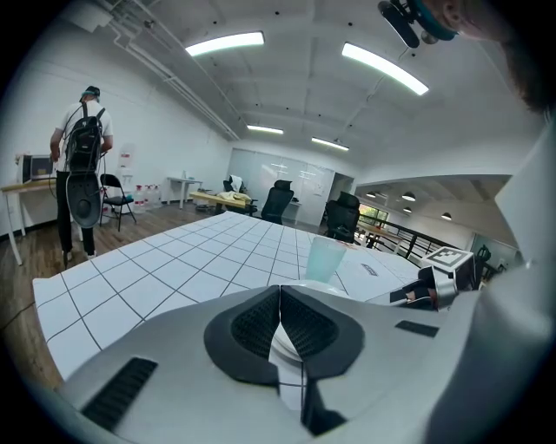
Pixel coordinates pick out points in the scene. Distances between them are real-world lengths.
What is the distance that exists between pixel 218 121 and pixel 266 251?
4894 millimetres

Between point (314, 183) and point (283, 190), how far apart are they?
340.3 cm

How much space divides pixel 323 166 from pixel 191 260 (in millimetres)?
5490

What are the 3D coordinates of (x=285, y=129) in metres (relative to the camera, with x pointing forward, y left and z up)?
(4.703, -0.257, 3.800)

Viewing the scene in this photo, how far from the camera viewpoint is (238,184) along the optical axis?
9.372 feet

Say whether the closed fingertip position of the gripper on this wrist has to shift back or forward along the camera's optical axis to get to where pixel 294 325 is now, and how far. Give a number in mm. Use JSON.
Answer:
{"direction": "back", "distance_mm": 30}

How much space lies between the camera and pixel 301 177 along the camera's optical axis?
5035mm

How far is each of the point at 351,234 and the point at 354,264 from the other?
1226 millimetres

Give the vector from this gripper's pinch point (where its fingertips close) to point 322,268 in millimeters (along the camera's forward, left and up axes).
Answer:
(154, -85, -46)

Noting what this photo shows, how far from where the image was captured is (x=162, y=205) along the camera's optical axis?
2.753 metres

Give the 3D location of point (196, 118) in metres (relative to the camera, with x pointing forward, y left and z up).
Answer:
(2.879, 2.427, 3.077)

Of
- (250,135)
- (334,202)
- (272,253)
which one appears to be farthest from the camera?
(250,135)

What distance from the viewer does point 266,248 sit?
41.5 centimetres

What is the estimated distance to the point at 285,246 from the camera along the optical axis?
0.467m

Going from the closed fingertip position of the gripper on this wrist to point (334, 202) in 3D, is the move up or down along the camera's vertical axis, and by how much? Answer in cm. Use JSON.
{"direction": "up", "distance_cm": 29.2}

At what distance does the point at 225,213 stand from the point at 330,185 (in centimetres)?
511.9

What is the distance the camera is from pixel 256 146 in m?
5.002

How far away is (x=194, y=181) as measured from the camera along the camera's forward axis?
10.643 ft

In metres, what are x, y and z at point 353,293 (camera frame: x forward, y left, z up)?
(0.271, -0.180, -0.174)

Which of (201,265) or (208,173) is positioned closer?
(201,265)

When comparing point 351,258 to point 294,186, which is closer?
point 351,258

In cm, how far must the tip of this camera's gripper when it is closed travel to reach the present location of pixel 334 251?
17.7

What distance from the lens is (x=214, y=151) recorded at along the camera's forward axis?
13.811ft

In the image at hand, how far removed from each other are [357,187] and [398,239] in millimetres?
3480

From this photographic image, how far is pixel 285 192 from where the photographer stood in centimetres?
203.2

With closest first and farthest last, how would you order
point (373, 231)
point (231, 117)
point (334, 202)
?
point (334, 202) → point (373, 231) → point (231, 117)

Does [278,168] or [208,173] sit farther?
[278,168]
